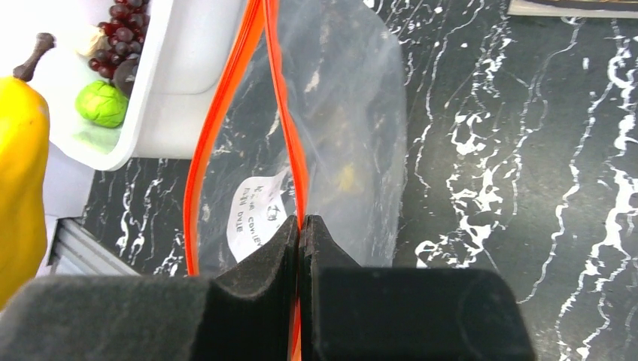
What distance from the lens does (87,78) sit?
0.518 metres

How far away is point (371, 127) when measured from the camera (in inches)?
13.00

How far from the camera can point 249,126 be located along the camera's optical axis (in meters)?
0.432

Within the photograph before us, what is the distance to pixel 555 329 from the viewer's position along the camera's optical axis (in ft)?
0.920

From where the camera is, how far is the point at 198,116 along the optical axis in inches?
16.02

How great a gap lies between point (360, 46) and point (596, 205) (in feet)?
0.843

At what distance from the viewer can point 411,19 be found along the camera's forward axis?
1.141ft

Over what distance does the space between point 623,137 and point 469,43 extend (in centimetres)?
15.4

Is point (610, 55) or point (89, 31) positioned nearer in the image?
point (610, 55)

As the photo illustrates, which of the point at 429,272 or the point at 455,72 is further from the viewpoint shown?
the point at 455,72

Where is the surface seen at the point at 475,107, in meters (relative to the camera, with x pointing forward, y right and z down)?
(0.317, 0.153, -0.075)

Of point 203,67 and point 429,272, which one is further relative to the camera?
point 203,67

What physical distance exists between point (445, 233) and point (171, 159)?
0.402 m

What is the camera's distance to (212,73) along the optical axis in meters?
0.400

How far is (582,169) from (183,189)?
0.475 metres

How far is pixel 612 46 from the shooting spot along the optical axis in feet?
0.896

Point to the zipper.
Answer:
[283, 112]

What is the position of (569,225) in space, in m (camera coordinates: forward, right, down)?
(0.280, 0.217, 0.036)
